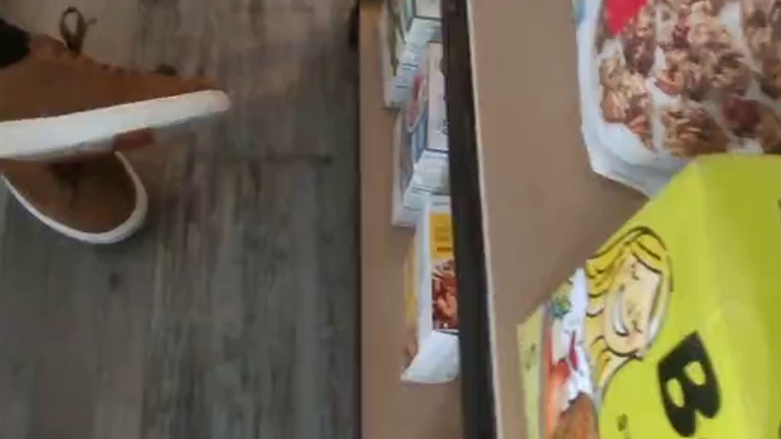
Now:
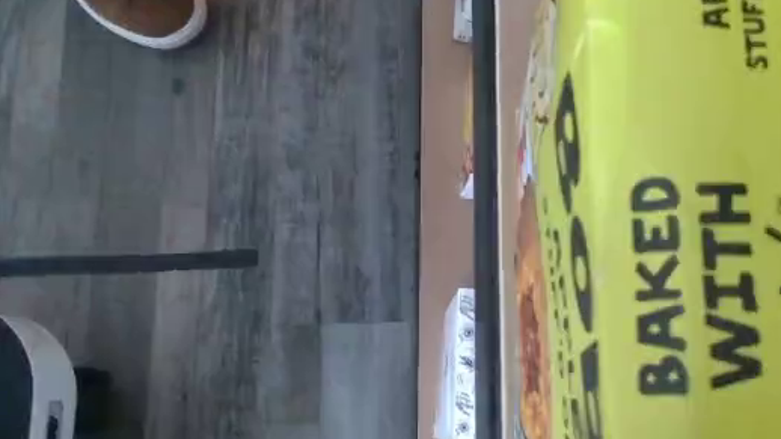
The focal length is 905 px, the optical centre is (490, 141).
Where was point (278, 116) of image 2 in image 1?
[216, 307]
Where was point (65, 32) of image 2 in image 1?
[3, 234]
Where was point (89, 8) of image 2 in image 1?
[31, 207]
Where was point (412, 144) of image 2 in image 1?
[350, 329]
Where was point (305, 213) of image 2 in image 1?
[243, 404]
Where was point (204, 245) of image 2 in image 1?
out of view
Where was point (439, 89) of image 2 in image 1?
[378, 274]
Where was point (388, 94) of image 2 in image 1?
[326, 280]
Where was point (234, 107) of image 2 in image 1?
[172, 300]
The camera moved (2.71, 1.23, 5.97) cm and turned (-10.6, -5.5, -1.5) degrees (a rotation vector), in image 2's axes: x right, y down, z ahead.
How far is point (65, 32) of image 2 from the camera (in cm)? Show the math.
In image 1: (3, 234)
Lens distortion: small
With the camera's turn undone = (3, 234) rotated by (10.6, 5.5, 1.5) degrees = (110, 54)
Shift in x = 110 - 65 = 45 px
Pixels from centre = 110 - 490 = -380 px
Depth = (focal length * move right - pixels from centre * move ahead) / shift = (905 * 2.71 - (-380) * 5.97) / 45 = (2452.55 - (-2268.6)) / 45 = 4721.15 / 45 = 104.9 cm
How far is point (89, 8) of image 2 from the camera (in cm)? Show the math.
In image 1: (31, 207)
Lens distortion: small
With the camera's turn undone = (31, 207) rotated by (10.6, 5.5, 1.5) degrees = (134, 29)
Shift in x = 134 - 89 = 45 px
Pixels from centre = 134 - 490 = -356 px
Depth = (focal length * move right - pixels from centre * move ahead) / shift = (905 * 2.71 - (-356) * 5.97) / 45 = (2452.55 - (-2125.32)) / 45 = 4577.87 / 45 = 101.7 cm
